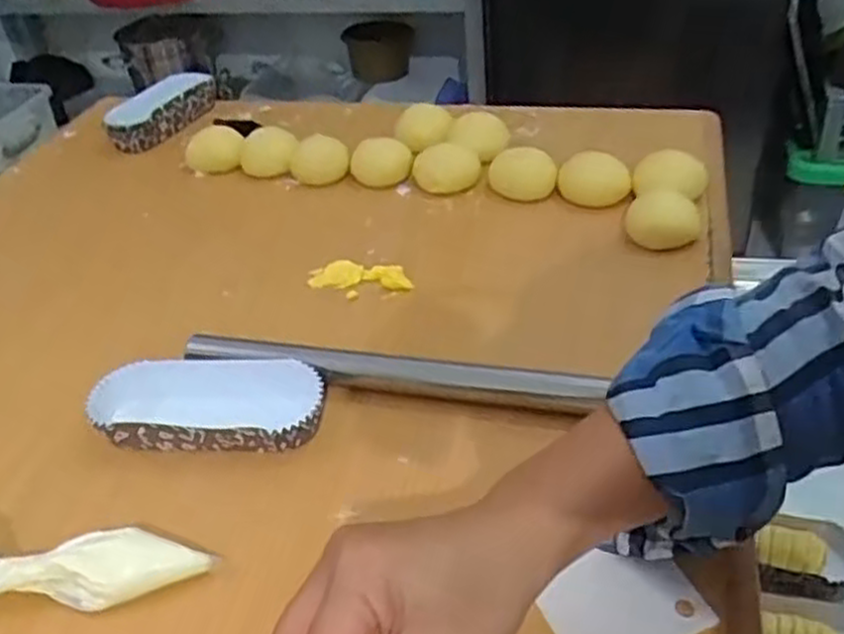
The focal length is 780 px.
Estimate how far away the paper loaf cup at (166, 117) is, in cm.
86.7
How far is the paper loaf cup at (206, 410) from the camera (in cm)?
49.9
